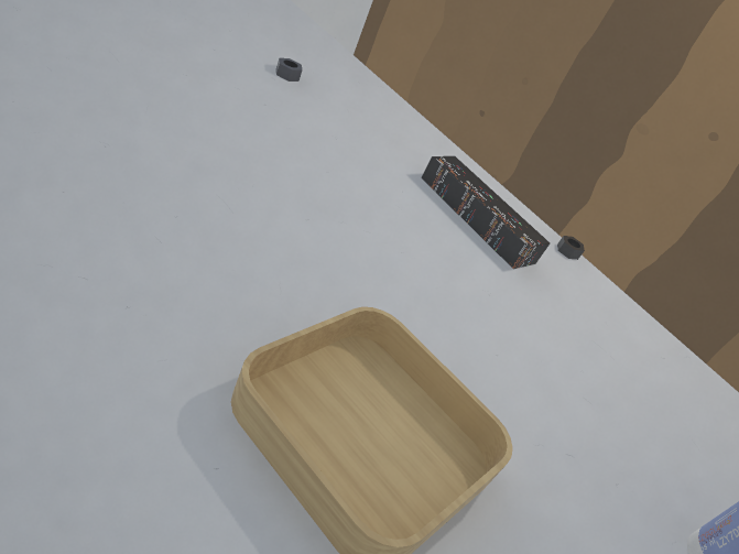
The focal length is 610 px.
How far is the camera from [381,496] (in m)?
0.473

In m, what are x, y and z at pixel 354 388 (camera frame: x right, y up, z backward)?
(-0.014, -0.100, -0.546)

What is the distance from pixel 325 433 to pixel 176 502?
0.132 metres

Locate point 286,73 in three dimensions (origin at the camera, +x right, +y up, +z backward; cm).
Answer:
(-13.4, 32.8, -99.0)

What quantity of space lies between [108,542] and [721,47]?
110.8 cm

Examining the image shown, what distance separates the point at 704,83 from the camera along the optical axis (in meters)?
1.043

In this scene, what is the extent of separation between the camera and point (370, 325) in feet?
1.937

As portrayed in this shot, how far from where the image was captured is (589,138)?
1.201 meters

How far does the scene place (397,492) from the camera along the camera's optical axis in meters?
0.480

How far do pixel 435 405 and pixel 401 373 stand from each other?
0.044 metres

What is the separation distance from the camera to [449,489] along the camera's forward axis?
502 mm

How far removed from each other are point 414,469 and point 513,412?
0.485ft

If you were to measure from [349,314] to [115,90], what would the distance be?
46.7 cm

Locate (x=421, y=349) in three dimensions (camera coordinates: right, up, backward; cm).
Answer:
(4.8, -6.7, -56.6)

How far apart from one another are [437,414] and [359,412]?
7.9cm

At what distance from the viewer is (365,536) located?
0.405 metres

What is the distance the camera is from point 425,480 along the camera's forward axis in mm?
500

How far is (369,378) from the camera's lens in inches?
22.14
